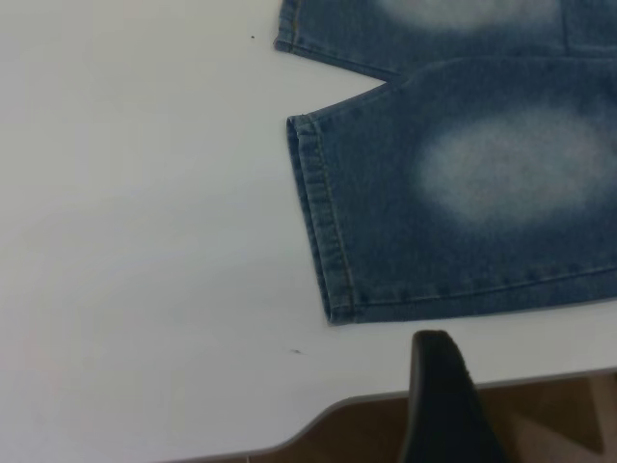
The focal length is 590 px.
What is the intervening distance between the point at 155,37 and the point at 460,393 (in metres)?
0.552

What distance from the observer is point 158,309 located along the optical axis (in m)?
0.422

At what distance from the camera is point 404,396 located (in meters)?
0.388

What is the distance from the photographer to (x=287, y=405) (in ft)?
1.260

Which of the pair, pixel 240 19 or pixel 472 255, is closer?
pixel 472 255

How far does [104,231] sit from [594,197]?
37.4cm

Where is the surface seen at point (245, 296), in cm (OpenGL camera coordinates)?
(-5.0, -4.3, -42.6)

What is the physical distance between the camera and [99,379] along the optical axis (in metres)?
0.397

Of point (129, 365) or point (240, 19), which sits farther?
point (240, 19)

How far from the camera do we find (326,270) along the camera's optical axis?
42.6cm

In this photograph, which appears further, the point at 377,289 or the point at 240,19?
the point at 240,19

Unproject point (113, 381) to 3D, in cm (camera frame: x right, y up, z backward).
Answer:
(-13.4, -9.6, -39.6)

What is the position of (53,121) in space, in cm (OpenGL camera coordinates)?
(-22.6, 10.1, -51.5)

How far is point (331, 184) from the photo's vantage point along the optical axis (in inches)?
18.36

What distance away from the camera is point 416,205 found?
453 mm

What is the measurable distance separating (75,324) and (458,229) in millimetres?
285

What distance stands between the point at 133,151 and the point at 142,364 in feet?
0.619

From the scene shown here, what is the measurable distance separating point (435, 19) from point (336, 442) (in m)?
0.358

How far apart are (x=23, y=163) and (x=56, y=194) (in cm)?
4.6

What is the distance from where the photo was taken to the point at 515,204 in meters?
0.450

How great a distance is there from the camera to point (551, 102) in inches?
18.90
